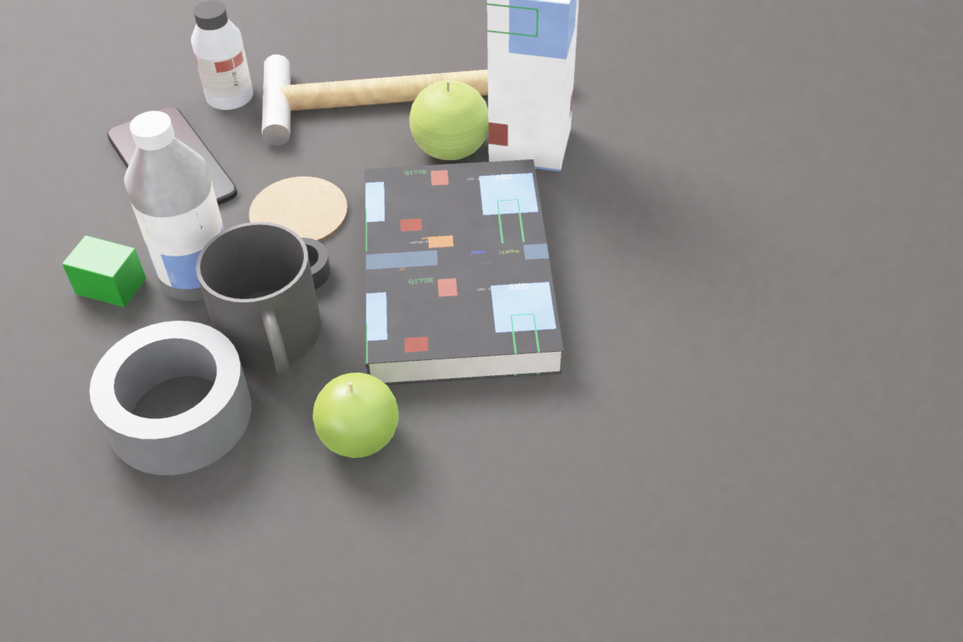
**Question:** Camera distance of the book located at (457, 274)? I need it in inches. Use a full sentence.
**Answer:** In this image, the depth of the book located at (457, 274) is roughly 35.1 inches.

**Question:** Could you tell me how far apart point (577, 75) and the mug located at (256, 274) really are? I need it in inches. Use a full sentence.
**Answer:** From point (577, 75) to the mug located at (256, 274) it is 16.4 inches.

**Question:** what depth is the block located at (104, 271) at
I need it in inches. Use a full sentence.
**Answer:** In this image, the depth of the block located at (104, 271) is roughly 35.0 inches.

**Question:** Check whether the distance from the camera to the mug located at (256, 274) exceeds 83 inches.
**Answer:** No

